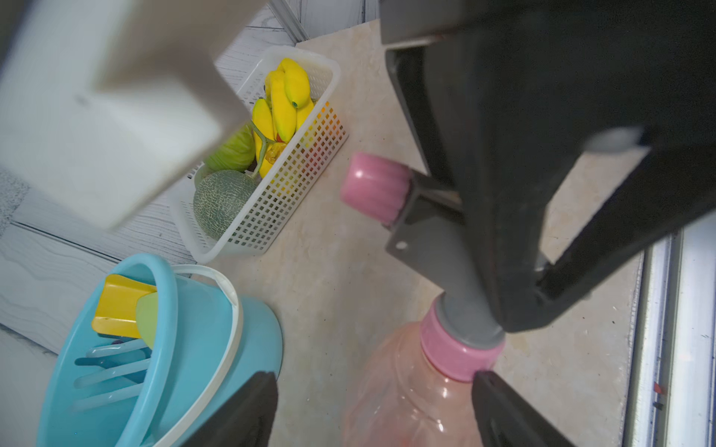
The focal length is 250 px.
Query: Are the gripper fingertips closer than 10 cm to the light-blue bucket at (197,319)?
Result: Nope
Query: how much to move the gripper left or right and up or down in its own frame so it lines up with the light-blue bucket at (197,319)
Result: 17.2 cm left, 10.0 cm down
